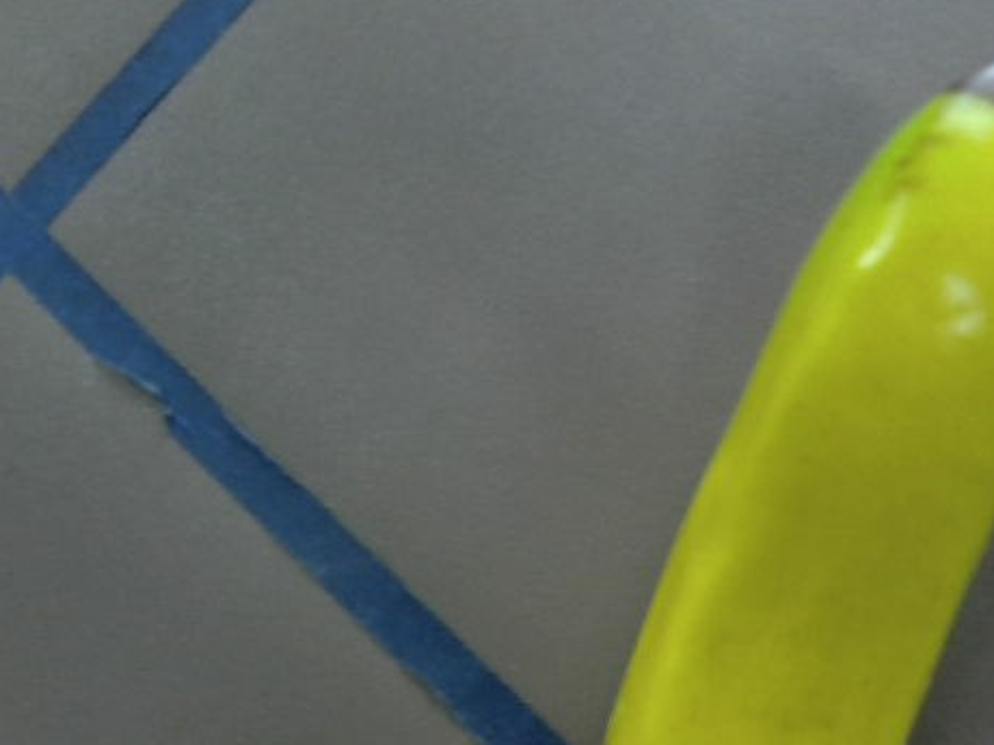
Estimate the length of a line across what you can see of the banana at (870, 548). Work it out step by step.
Physical size: about 3.7 cm
Opposite edges: (700, 483), (966, 585)
Size in pixels = sqrt((966 - 700)^2 + (585 - 483)^2) = 285 px
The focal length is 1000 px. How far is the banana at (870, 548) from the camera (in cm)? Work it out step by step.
Depth = focal length * physical size / size in pixels = 1000 * 3.7 / 285 = 13.0 cm
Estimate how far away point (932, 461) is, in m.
0.126
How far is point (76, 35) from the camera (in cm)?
18.2
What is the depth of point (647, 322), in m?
0.166
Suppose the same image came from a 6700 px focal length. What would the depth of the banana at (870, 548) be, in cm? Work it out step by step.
Depth = focal length * physical size / size in pixels = 6700 * 3.7 / 285 = 87.0 cm
